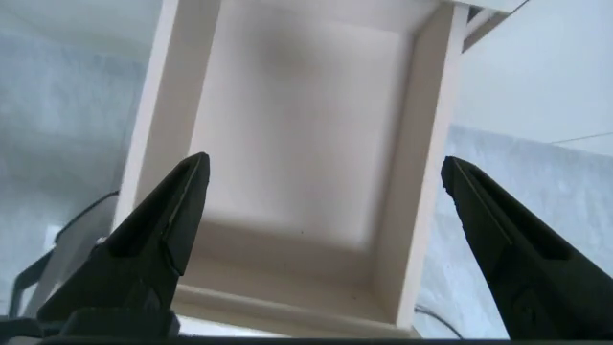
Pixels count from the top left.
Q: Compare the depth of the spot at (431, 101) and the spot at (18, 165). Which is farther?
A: the spot at (18, 165)
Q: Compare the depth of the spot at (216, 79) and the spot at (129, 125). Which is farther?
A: the spot at (129, 125)
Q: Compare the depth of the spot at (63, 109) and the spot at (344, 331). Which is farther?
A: the spot at (63, 109)
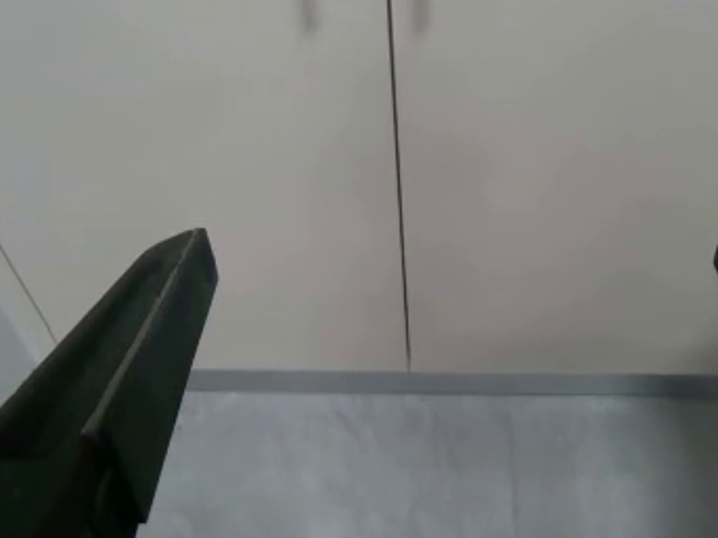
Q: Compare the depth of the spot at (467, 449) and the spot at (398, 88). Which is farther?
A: the spot at (467, 449)
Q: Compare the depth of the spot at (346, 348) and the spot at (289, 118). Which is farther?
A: the spot at (346, 348)
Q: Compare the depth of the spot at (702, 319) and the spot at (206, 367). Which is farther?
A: the spot at (206, 367)
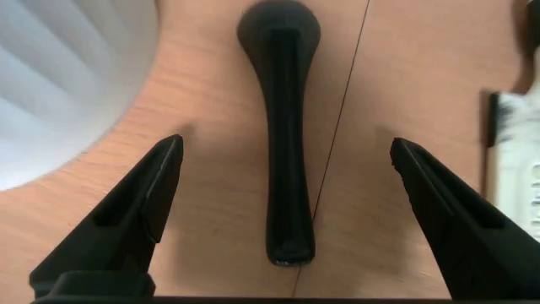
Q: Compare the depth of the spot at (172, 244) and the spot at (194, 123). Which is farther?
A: the spot at (194, 123)
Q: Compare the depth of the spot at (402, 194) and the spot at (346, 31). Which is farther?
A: the spot at (346, 31)
